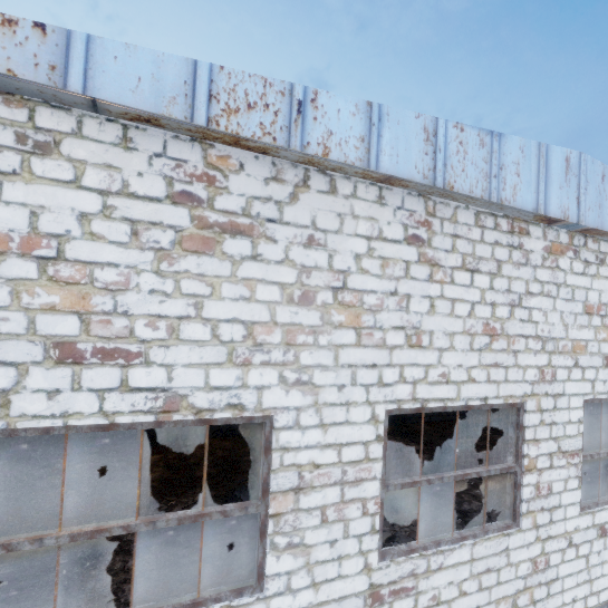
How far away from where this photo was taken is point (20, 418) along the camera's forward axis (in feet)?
10.9

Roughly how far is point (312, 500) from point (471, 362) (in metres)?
3.16

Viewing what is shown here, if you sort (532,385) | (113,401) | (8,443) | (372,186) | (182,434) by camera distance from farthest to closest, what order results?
(182,434) → (8,443) → (532,385) → (372,186) → (113,401)

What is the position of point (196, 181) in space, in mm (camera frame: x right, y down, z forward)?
(-1186, -1357, 4020)

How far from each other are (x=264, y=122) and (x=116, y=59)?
1.49 m

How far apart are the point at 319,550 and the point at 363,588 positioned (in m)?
0.93

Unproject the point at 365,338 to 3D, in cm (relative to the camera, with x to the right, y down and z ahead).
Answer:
(83, 47, 480)

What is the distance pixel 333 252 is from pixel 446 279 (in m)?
1.95

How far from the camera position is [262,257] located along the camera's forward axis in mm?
4280

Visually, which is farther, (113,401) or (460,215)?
(460,215)

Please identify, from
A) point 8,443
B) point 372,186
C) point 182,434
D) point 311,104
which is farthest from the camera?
point 182,434

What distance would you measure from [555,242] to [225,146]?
5.88 m

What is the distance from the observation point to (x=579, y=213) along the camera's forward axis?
6.22m

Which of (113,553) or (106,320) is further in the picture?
(113,553)

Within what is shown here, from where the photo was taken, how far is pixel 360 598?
15.2ft

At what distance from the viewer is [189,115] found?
147 inches

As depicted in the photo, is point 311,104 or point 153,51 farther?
point 311,104

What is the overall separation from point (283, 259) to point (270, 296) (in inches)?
19.1

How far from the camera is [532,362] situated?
20.0 feet

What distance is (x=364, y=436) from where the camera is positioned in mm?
4738

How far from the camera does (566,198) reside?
6.09 meters

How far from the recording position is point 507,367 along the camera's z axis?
19.2 ft

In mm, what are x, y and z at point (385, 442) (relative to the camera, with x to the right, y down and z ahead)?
(1141, 1936, 4915)
